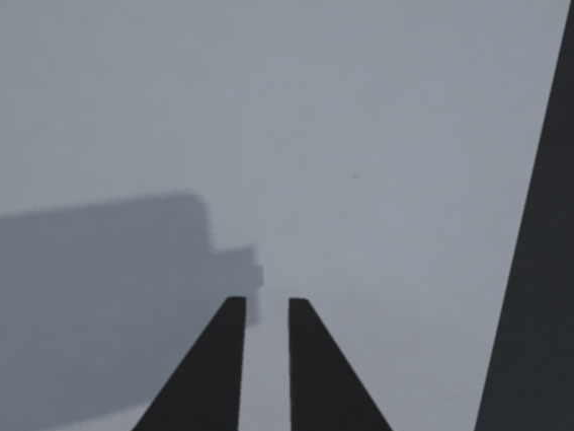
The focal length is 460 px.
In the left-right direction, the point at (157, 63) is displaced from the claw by 2.0 cm left.
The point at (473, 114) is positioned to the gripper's right.
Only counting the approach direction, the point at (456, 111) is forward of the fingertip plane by 3.1 cm.
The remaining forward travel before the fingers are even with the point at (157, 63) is 0.9 cm.
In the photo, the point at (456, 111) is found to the right of the gripper.
